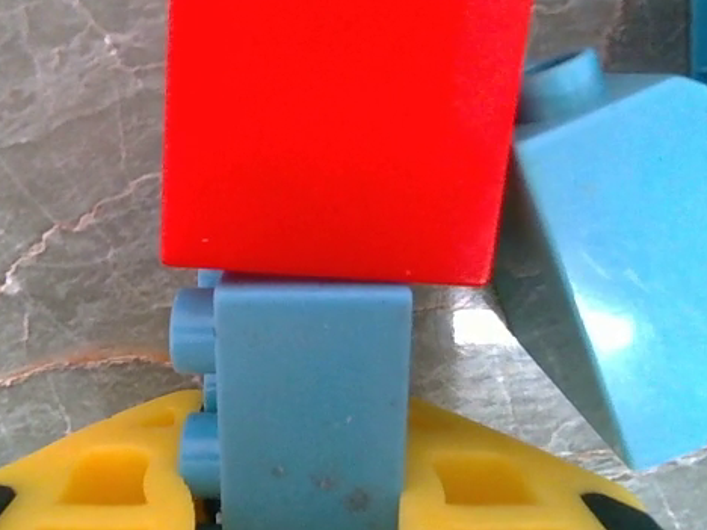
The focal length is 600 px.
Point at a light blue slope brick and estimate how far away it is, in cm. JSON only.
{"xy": [657, 281], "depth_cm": 5.7}
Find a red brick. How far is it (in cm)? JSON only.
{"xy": [348, 68], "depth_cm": 5.2}
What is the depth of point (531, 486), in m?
0.063
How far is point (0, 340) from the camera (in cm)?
9.1
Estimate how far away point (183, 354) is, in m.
0.063
